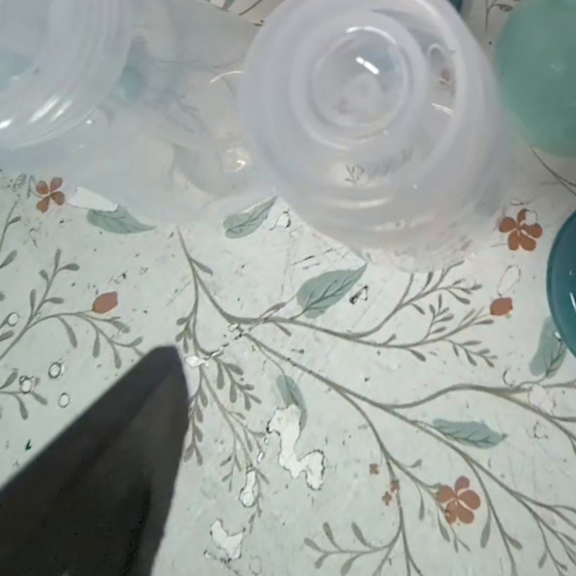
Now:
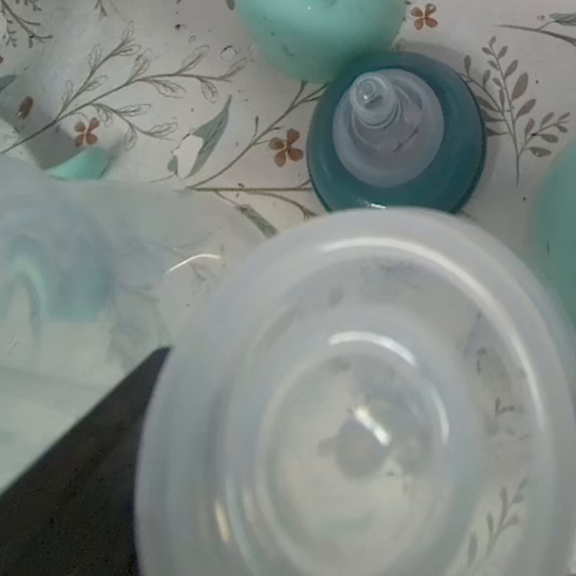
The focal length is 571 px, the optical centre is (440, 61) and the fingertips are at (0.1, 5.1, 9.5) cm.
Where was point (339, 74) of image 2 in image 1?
out of view
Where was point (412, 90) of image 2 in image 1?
out of view
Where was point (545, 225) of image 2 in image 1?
[502, 56]
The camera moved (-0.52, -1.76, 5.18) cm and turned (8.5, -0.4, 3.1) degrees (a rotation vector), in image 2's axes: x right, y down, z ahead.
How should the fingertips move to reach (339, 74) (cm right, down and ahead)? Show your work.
In image 1: out of view, so can't triangulate
Depth ≈ 22.6 cm
Right of the camera = (x - centre x) * depth / focal length = (339 - 440) * 22.6 / 571 = -4.0 cm
Down from the camera = (y - centre y) * depth / focal length = (74 - 61) * 22.6 / 571 = 0.5 cm
Offset = (right, down, depth) - fingertips = (-4.0, 0.5, 22.6) - (0.1, 5.1, 9.5) = (-4.1, -4.6, 13.1) cm
Between the fingers? no
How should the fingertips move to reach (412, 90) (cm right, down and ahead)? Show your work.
In image 1: out of view, so can't triangulate
Depth ≈ 20.1 cm
Right of the camera = (x - centre x) * depth / focal length = (412 - 440) * 20.1 / 571 = -1.0 cm
Down from the camera = (y - centre y) * depth / focal length = (90 - 61) * 20.1 / 571 = 1.0 cm
Offset = (right, down, depth) - fingertips = (-1.0, 1.0, 20.1) - (0.1, 5.1, 9.5) = (-1.1, -4.1, 10.6) cm
Between the fingers? no
